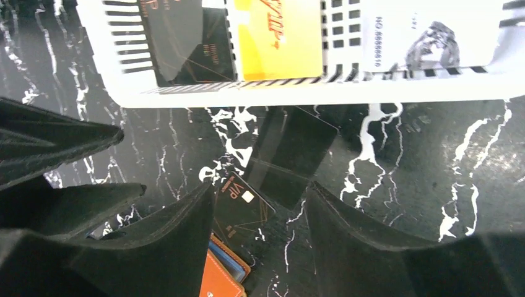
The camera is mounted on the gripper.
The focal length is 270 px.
**What is the forward (approach-axis) distance from the jaw tips to the dark card seen at x=186, y=30? (Unit: centimeters) Round it. Tell me briefly.**
The dark card seen at x=186, y=30 is 12 centimetres ahead.

**Lateral offset, tool tip to the white slotted basket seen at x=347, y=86? (Unit: centimeters) Round it. Tell me briefly.**
Something like 4 centimetres right.

**Are the jaws nearer the yellow-orange card seen at x=278, y=24 or the black card seen at x=243, y=213? Tell me briefly.**
It's the yellow-orange card.

**Tell me the sideways offset of the dark card seen at x=186, y=30 relative to the end effector. (Unit: centimeters) Round it. Tell me briefly.**
Looks like 6 centimetres left.

